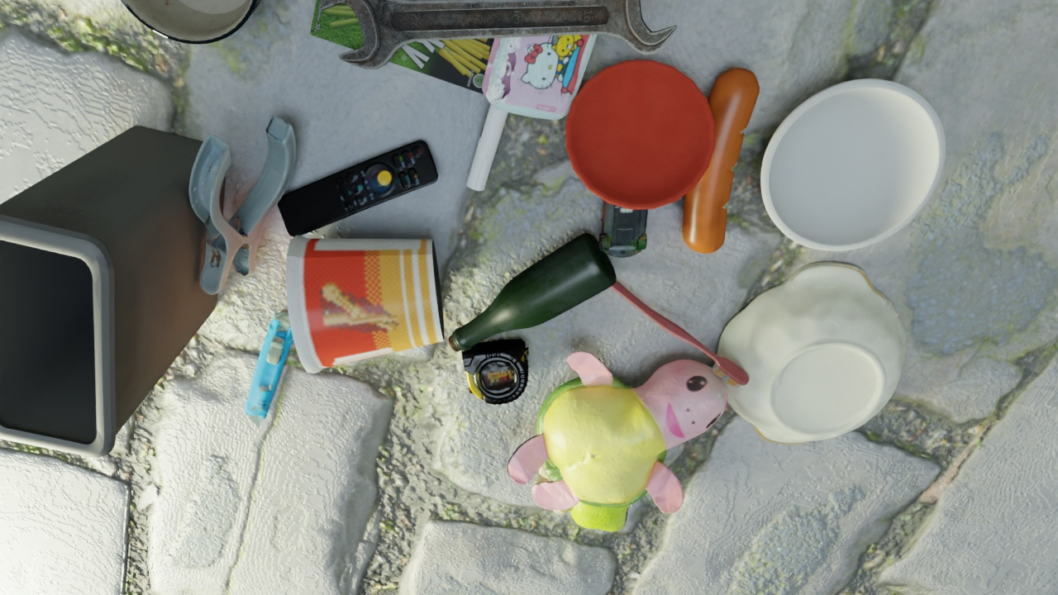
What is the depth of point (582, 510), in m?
0.815
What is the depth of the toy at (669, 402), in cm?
77.0
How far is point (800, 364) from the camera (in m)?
0.716
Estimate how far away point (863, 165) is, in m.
0.628
